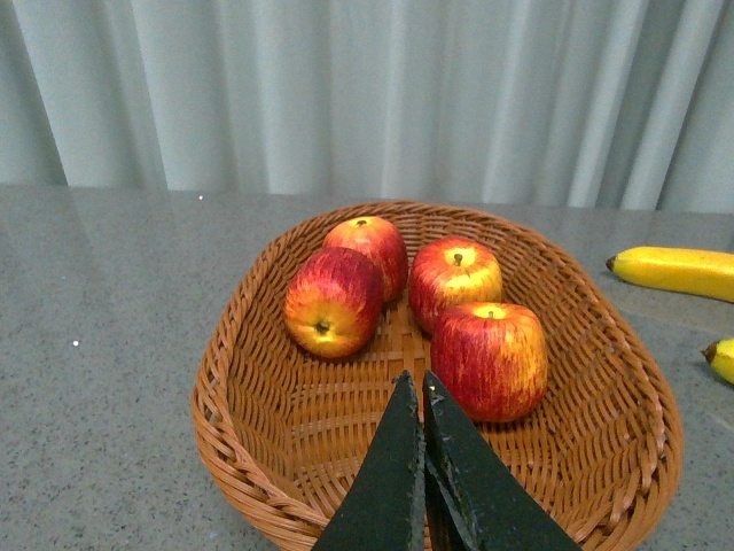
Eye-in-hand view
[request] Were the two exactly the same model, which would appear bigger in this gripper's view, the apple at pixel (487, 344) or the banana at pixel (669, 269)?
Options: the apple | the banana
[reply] the apple
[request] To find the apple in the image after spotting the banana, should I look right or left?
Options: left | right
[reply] left
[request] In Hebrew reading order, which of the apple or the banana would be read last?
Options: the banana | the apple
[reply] the apple
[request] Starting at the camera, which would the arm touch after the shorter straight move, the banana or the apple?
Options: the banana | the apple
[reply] the apple
